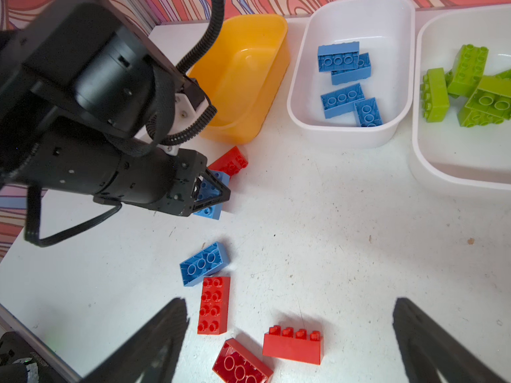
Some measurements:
Q1. Printing this photo line by line beginning at the top, would the red lego near (303,349) start printing later than the blue studded plastic brick near (338,102)?
a. yes b. no
A1. a

Q2. If the two vertical halves of the frame changed places, would the part of the white tub near (373,21) be found to the left of the centre line?
a. no b. yes
A2. b

Q3. Rotating the image by a half turn, which half holds the blue studded plastic brick near (338,102), right or left?
a. left b. right
A3. a

